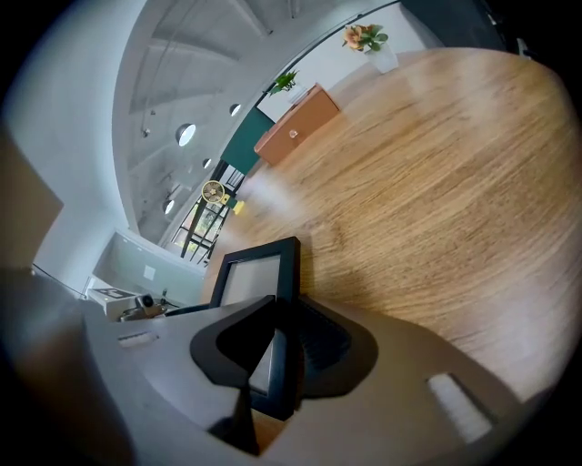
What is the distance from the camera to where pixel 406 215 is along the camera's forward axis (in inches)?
2.96

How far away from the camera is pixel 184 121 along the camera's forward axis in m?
2.826

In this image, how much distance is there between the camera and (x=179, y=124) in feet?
9.008

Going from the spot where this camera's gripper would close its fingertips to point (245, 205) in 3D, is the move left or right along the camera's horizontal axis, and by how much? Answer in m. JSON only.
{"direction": "left", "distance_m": 0.130}

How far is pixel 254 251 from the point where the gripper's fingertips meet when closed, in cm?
6.3

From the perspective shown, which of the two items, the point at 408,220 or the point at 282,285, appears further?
the point at 282,285

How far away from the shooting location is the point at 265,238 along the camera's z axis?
0.697 feet

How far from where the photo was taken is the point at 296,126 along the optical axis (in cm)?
28.5

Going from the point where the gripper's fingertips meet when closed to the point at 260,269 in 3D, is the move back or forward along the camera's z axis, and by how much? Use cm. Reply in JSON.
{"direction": "forward", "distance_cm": 3.4}

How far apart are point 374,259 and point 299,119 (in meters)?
0.335

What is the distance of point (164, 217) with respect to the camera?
3.820 metres

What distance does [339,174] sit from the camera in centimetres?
14.8

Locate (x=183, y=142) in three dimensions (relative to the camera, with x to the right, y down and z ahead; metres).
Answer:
(-2.174, -1.812, 2.142)

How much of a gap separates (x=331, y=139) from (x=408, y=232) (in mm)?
206

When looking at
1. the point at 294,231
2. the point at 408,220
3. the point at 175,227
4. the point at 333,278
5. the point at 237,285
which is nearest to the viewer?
the point at 408,220

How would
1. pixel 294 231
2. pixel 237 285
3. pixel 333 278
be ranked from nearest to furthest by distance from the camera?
1. pixel 333 278
2. pixel 237 285
3. pixel 294 231

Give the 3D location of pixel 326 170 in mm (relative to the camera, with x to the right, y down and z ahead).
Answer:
(51, -80, 173)

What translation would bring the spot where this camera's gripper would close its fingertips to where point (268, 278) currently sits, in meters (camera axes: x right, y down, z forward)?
(-0.013, -0.005, 0.025)

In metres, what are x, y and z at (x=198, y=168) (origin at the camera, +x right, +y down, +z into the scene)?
(-3.751, -2.560, 4.884)

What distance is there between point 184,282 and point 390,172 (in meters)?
3.274

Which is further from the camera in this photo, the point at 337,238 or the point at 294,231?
the point at 294,231

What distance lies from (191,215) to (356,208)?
239.36 inches

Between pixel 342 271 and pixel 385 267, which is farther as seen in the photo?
pixel 342 271

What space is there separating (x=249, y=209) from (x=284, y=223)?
21.3cm

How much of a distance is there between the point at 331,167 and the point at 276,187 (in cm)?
14.3

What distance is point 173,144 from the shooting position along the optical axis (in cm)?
302.1

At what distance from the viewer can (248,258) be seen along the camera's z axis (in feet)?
0.502
